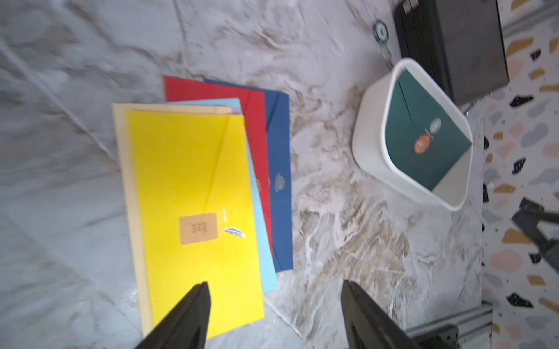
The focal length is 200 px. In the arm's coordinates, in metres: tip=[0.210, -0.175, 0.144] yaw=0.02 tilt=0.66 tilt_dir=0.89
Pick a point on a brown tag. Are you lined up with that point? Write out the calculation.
Brown tag: at (196, 227)
Where the gripper would land if lowered straight down: (221, 232)
Offset right in the picture ~ -0.025 m
Offset up in the picture ~ 0.007 m
Picture right, in the arm's axes = (cos(yaw), sin(yaw)) = (cos(0.02), sin(0.02)) = (1.000, 0.020)
Picture up, in the arm's axes = (-sin(yaw), cos(yaw)) = (-0.020, 1.000)
Move = offset right * picture right + offset up * picture up = -0.025 * (1.000, 0.020) + 0.007 * (-0.020, 1.000) = (-0.025, 0.007) m
New position = tip + move = (0.210, -0.175) + (-0.025, 0.007) = (0.185, -0.168) m
Distance to move = sqrt((-0.025)**2 + 0.007**2) = 0.026 m
Lined up (within 0.02 m)? 0.026 >= 0.02, so no
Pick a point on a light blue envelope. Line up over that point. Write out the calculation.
Light blue envelope: at (268, 279)
Where the gripper would land if lowered straight down: (221, 232)
Offset right in the picture ~ 0.058 m
Offset up in the picture ~ -0.061 m
Picture right, in the arm's axes = (cos(yaw), sin(yaw)) = (cos(0.02), sin(0.02)) = (1.000, 0.020)
Picture up, in the arm's axes = (-sin(yaw), cos(yaw)) = (-0.020, 1.000)
Move = offset right * picture right + offset up * picture up = 0.058 * (1.000, 0.020) + (-0.061) * (-0.020, 1.000) = (0.059, -0.060) m
New position = tip + move = (0.210, -0.175) + (0.059, -0.060) = (0.269, -0.235) m
Distance to move = sqrt(0.059**2 + (-0.060)**2) = 0.084 m
Already lined up (within 0.02 m)? 0.084 >= 0.02, so no
